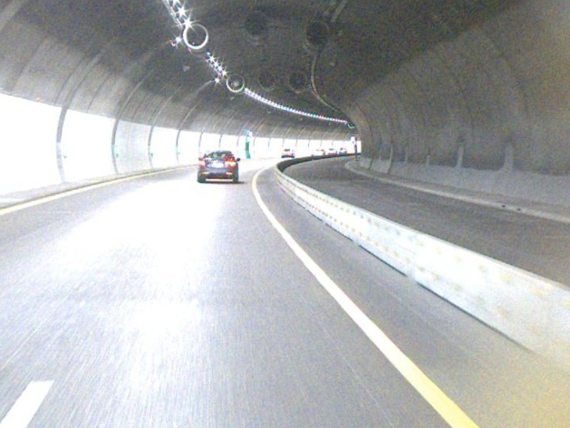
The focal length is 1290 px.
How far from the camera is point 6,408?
755 cm

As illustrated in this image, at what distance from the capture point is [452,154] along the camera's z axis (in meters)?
56.6

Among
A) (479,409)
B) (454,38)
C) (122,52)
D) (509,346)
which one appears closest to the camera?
(479,409)

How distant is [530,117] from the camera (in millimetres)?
41395

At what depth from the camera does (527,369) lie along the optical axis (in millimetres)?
9197

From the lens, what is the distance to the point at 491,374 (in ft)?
29.6

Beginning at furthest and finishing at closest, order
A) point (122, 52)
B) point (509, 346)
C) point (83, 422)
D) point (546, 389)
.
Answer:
1. point (122, 52)
2. point (509, 346)
3. point (546, 389)
4. point (83, 422)

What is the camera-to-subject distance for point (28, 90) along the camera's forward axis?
143ft

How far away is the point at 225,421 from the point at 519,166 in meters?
36.6

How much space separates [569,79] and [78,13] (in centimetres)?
1633

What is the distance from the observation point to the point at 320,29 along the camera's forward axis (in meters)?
65.7

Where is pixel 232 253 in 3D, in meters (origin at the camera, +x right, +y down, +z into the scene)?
(-0.77, 0.55, 19.02)

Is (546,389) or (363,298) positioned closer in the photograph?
(546,389)

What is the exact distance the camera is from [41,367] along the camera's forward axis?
893 centimetres

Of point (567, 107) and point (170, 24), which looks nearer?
point (567, 107)

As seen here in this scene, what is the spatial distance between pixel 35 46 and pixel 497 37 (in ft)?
47.7

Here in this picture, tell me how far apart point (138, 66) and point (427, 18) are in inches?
952

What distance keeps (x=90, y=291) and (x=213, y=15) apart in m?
51.5

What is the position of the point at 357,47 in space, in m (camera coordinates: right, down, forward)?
(3.89, -8.49, 69.22)

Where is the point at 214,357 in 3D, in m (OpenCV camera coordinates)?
(-0.53, 1.01, 9.57)

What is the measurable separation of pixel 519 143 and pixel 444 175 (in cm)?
1420

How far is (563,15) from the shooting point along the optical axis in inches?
1307
